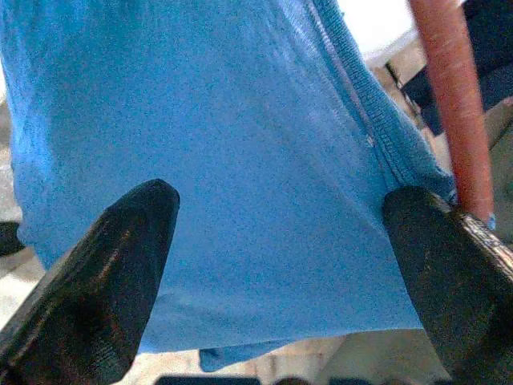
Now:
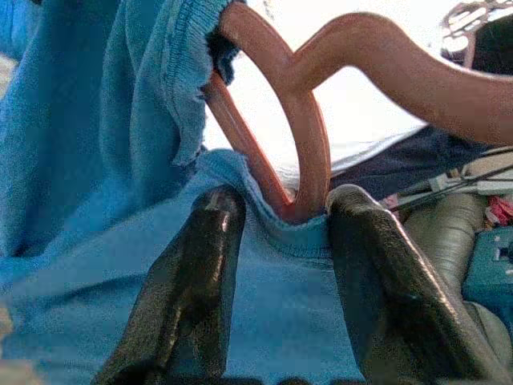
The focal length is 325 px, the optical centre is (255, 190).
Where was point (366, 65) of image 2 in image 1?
moved
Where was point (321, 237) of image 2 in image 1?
moved
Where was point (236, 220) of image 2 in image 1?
on the gripper
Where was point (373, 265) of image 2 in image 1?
on the gripper
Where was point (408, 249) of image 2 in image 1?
on the gripper
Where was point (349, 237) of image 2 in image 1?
on the gripper
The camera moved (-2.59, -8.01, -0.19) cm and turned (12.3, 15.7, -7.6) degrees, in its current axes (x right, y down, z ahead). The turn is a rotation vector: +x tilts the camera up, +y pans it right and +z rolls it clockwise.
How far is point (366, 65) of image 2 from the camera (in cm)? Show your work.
Same point in image 1: it moved, so can't triangulate
Depth ≈ 6.5 cm
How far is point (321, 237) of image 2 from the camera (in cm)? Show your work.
Same point in image 1: it moved, so can't triangulate
Depth ≈ 9.0 cm
